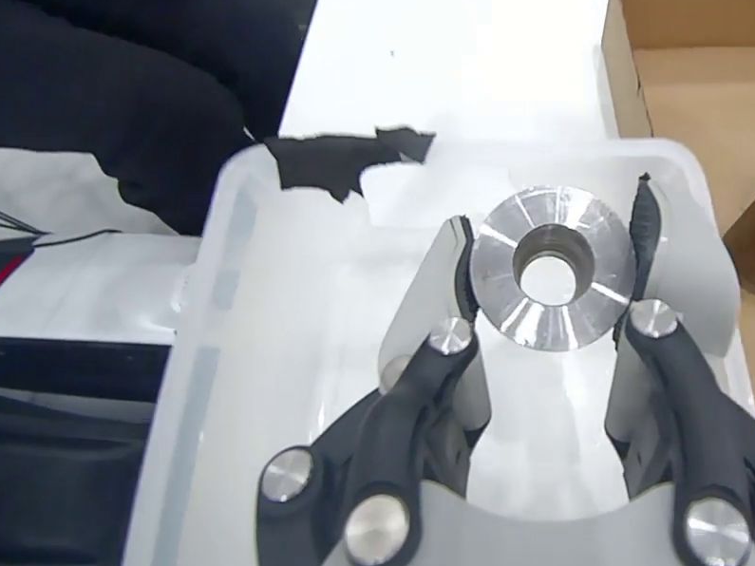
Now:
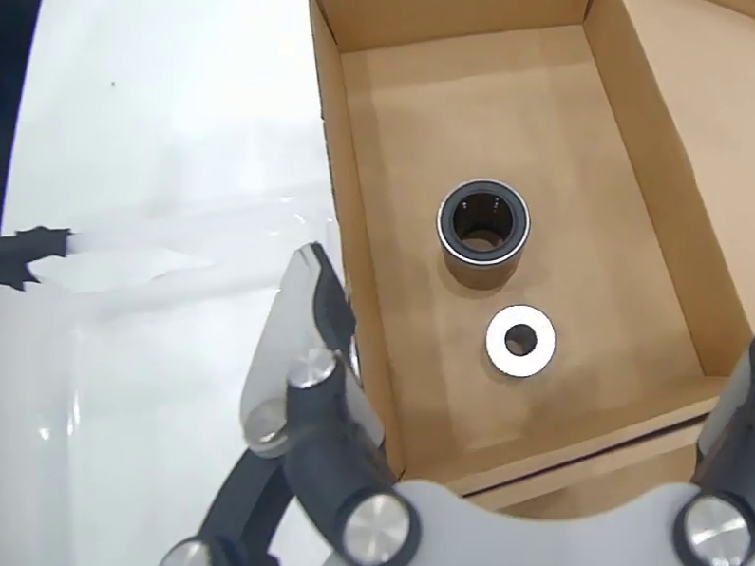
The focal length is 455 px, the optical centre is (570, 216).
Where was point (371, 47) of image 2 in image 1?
[639, 47]
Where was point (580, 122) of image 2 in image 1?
out of view
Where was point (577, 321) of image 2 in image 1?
out of view
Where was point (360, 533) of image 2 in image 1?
on the gripper
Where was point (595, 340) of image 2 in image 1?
out of view
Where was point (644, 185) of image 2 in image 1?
out of view
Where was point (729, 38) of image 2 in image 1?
out of view
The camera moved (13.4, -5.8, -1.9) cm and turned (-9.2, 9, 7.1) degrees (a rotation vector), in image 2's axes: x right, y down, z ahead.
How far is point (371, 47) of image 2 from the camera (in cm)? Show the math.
Same point in image 1: (639, 47)
Lens distortion: small
With the camera's turn undone = (639, 47) rotated by (9.2, -9, -7.1) degrees = (542, -44)
Shift in x = 542 - 371 = 171 px
Pixels from centre = 542 - 570 = -28 px
Depth = (focal length * move right - pixels from centre * move ahead) / shift = (455 * 13.4 - (-28) * (-1.9)) / 171 = (6097 - 53.2) / 171 = 6043.8 / 171 = 35.3 cm
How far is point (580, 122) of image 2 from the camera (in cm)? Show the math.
Same point in image 1: out of view, so can't triangulate
Estimated depth: about 35.8 cm
